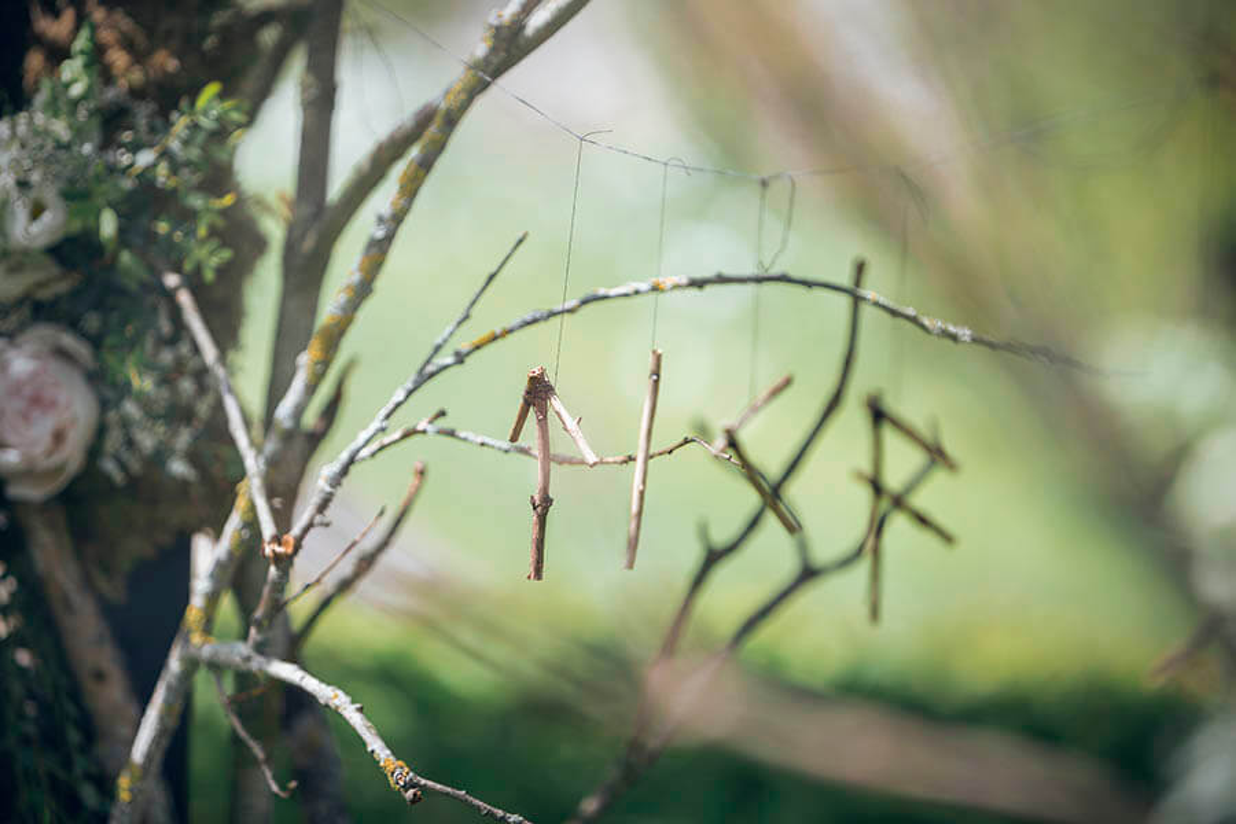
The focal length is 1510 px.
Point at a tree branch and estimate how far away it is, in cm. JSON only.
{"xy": [228, 404], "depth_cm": 59.8}
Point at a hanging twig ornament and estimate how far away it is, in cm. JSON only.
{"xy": [544, 460], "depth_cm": 47.5}
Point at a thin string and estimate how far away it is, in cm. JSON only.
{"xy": [567, 256], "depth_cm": 55.3}
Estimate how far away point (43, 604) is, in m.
0.687
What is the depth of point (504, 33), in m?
0.545
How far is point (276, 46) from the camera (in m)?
0.687
